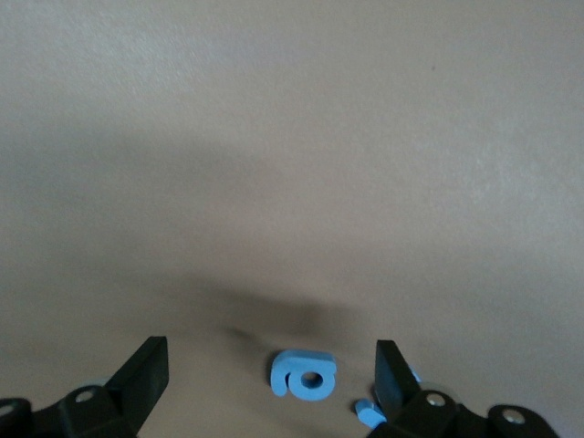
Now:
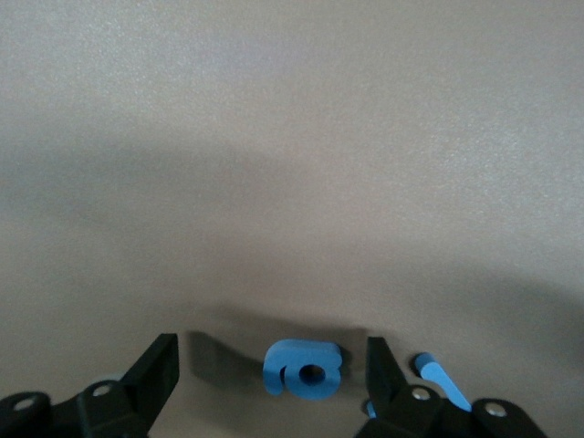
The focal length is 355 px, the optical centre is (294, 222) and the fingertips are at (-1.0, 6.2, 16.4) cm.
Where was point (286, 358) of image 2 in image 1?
[290, 366]
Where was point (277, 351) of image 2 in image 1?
[282, 361]
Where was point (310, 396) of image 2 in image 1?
[310, 397]
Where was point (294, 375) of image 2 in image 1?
[296, 380]
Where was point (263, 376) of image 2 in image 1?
[270, 380]
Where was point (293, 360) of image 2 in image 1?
[296, 368]
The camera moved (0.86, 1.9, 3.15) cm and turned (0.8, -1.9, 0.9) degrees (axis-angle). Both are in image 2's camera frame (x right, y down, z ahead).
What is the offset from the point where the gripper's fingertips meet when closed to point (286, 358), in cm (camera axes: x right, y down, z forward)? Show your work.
In image 1: (290, 366)
Lens distortion: small
Corrected for the turn = (290, 366) rotated by (-0.8, 1.9, -0.9) degrees = (304, 372)
Disparity in x = 304 − 286 = 18 px
Pixels from centre = 304 − 294 = 10 px
Depth = (focal length × move right − pixels from centre × move ahead) ÷ disparity = (355 × 0.86 − 10 × 3.15) ÷ 18 = (305.3 − 31.5) ÷ 18 = 273.8 ÷ 18 = 15.2 cm
Right of the camera = (x − centre x) × depth ÷ focal length = (286 − 294) × 15.2 ÷ 355 = -0.3 cm
Down from the camera = (y − centre y) × depth ÷ focal length = (358 − 222) × 15.2 ÷ 355 = 5.8 cm
Offset = (right, down, depth) − fingertips = (-0.3, 5.8, 15.2) − (-1.0, 6.2, 16.4) = (0.7, -0.4, -1.2) cm
Between the fingers? yes
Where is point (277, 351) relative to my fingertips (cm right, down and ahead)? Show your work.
In image 1: (282, 361)
Lens distortion: small
Corrected for the turn = (282, 361) rotated by (-0.8, 1.9, -0.9) degrees = (296, 367)
Disparity in x = 296 − 277 = 19 px
Pixels from centre = 296 − 294 = 2 px
Depth = (focal length × move right − pixels from centre × move ahead) ÷ disparity = (355 × 0.86 − 2 × 3.15) ÷ 19 = (305.3 − 6.3) ÷ 19 = 299 ÷ 19 = 15.7 cm
Right of the camera = (x − centre x) × depth ÷ focal length = (277 − 294) × 15.7 ÷ 355 = -0.8 cm
Down from the camera = (y − centre y) × depth ÷ focal length = (351 − 222) × 15.7 ÷ 355 = 5.7 cm
Offset = (right, down, depth) − fingertips = (-0.8, 5.7, 15.7) − (-1.0, 6.2, 16.4) = (0.2, -0.5, -0.7) cm
Between the fingers? yes
